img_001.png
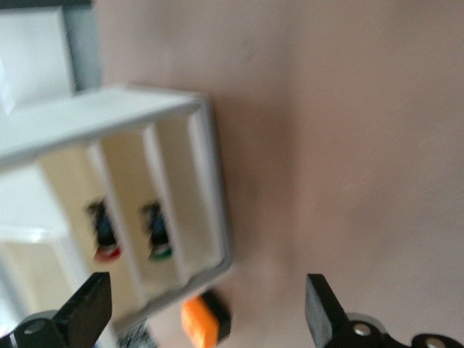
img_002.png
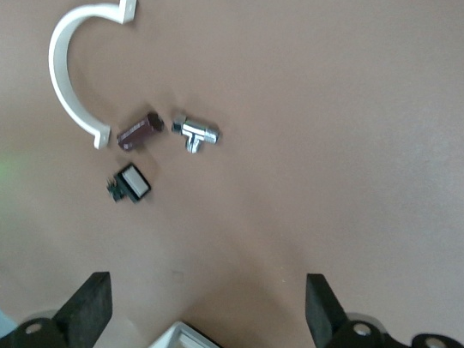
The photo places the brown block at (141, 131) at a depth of 420 mm.
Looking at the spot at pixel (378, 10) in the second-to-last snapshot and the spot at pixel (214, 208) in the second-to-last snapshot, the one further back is the spot at pixel (214, 208) in the second-to-last snapshot.
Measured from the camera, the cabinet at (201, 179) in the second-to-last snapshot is 483 mm away.
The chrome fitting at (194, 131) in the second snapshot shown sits 407 mm from the camera.
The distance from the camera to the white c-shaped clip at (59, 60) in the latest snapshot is 417 mm.
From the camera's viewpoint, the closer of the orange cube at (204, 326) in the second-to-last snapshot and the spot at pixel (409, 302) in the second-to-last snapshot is the spot at pixel (409, 302) in the second-to-last snapshot.
